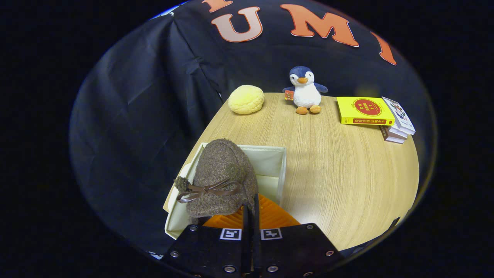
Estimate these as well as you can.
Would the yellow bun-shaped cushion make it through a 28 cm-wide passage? Yep
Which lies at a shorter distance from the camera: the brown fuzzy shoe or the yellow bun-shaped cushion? The brown fuzzy shoe
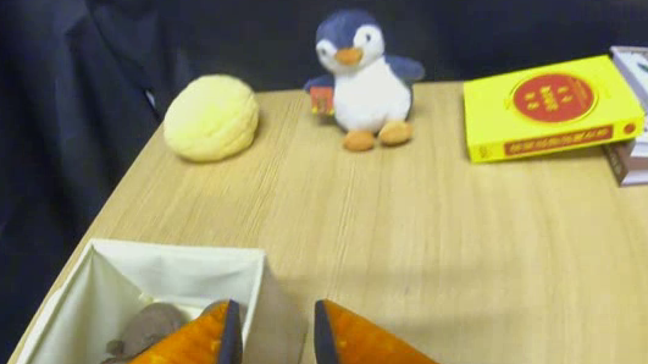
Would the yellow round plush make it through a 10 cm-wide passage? Nope
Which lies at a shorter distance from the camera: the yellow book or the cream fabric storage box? The cream fabric storage box
